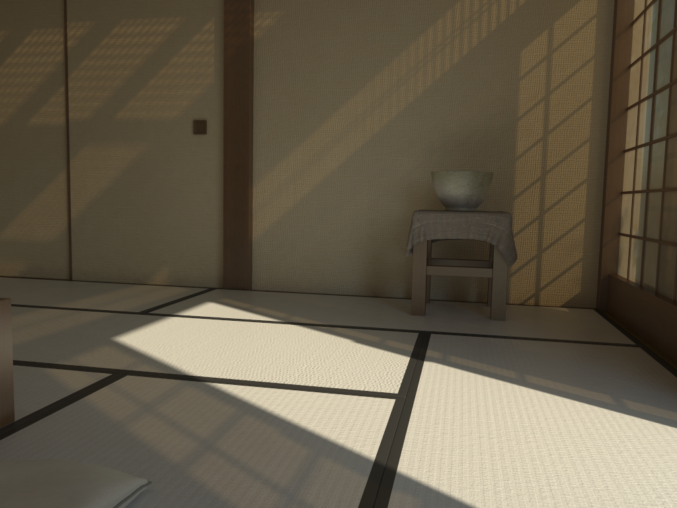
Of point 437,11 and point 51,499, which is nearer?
point 51,499

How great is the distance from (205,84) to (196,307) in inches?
66.0

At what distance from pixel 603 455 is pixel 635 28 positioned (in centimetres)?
286

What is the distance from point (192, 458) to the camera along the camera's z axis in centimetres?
144

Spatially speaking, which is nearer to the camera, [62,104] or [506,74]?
[506,74]

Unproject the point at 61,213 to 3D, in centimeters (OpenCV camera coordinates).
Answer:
(-213, -31, 451)

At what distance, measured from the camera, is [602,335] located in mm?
2897

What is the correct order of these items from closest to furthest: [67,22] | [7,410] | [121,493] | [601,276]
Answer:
[121,493], [7,410], [601,276], [67,22]

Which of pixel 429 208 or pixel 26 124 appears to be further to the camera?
pixel 26 124

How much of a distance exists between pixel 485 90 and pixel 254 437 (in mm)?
2919

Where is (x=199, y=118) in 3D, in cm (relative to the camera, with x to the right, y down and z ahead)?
(-99, -97, 419)

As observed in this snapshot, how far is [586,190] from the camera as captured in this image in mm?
3685

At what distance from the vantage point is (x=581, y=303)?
3.75m

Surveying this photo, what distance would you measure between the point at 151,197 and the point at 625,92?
3251mm

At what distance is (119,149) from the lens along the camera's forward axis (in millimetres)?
4336

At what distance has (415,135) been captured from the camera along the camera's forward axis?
3.88 metres

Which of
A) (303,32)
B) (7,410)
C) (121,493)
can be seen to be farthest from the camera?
(303,32)

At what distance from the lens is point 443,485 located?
133cm

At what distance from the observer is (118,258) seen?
14.5 ft

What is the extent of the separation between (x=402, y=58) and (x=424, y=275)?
4.97 ft

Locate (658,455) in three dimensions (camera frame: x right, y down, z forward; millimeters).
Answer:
(823, 518, 1510)

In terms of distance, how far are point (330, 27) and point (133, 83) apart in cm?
150

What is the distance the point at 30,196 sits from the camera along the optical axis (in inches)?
179
